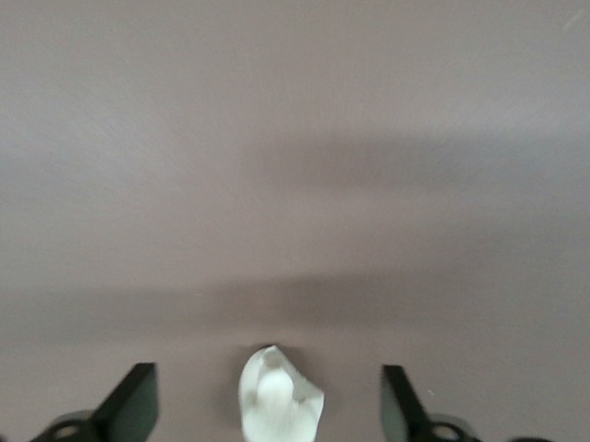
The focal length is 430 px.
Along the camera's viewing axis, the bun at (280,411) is two hundred thirty-four millimetres out.
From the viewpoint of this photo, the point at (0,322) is two hundred thirty-seven millimetres away.
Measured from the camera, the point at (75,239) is two hundred thirty-five millimetres away.
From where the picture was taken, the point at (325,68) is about two hundred thirty-six millimetres away.
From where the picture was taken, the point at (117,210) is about two hundred thirty-five millimetres away.
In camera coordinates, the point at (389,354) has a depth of two hundred sixty-three millimetres.
